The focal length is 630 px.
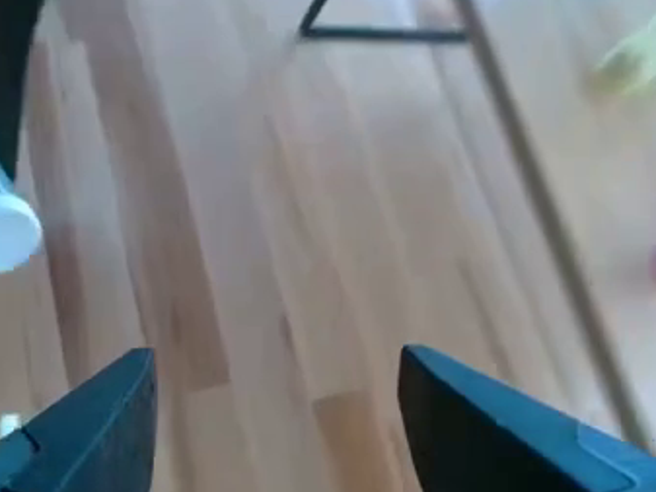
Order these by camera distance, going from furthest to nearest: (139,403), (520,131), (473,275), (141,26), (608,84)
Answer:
1. (473,275)
2. (141,26)
3. (608,84)
4. (520,131)
5. (139,403)

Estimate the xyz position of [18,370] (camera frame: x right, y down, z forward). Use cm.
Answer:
(-15.7, 6.3, 29.9)

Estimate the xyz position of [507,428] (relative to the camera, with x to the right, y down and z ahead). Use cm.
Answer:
(2.0, 2.1, 7.7)

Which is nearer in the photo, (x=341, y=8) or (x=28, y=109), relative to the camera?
(x=28, y=109)

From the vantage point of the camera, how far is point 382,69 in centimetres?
49.1

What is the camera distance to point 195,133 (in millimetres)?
398

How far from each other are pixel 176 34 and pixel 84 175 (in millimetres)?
129

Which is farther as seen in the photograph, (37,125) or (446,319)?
(446,319)

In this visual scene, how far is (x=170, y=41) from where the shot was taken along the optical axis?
41.6 centimetres

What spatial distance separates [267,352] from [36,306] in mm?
132

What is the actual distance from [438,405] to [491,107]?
18.38 inches

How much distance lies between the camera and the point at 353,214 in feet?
1.405

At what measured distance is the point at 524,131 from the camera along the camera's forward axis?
0.301m

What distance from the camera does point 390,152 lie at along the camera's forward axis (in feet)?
1.518

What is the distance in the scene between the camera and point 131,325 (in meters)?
0.334

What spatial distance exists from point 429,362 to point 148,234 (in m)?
0.286

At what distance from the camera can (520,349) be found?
448mm

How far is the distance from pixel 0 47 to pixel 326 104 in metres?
0.287

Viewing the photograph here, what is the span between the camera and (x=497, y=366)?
0.433 m

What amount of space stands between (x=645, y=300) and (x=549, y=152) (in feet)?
0.247

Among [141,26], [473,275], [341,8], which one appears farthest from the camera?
[341,8]

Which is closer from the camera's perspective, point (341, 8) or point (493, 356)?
point (493, 356)

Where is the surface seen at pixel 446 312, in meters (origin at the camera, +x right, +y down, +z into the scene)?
(0.076, 0.044, 0.432)
